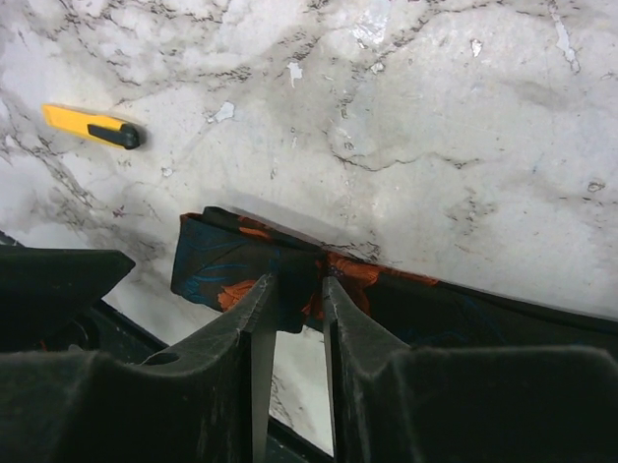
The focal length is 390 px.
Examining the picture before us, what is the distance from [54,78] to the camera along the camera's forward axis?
24.6cm

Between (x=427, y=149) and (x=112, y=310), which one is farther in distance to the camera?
(x=112, y=310)

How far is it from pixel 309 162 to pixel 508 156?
0.245ft

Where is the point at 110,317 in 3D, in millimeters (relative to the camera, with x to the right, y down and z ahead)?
(-147, 63, 285)

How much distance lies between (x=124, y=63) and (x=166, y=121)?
43mm

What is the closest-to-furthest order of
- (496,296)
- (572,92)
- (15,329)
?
(572,92)
(496,296)
(15,329)

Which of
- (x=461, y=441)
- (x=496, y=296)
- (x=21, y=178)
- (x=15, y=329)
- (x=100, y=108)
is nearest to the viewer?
(x=461, y=441)

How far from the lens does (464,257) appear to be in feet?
0.445

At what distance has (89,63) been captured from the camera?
0.224 meters

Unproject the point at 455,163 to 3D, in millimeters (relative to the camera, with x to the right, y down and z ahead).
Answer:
(50, -23, 130)

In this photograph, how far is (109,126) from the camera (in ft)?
0.687

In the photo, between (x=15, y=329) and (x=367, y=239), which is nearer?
(x=367, y=239)

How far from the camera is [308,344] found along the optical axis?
0.605 ft

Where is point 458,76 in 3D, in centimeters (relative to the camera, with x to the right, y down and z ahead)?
(4.8, -5.0, 12.3)

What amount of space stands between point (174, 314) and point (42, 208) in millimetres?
152

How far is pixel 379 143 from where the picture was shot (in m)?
0.143

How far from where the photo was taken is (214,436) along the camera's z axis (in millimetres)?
65

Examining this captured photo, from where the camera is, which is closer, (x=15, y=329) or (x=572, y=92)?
(x=572, y=92)

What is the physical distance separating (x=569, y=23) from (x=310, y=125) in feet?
0.293

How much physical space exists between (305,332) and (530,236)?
106mm

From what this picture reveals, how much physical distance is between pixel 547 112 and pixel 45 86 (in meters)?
0.288

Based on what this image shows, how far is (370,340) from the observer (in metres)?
0.084

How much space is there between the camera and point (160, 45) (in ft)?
0.623
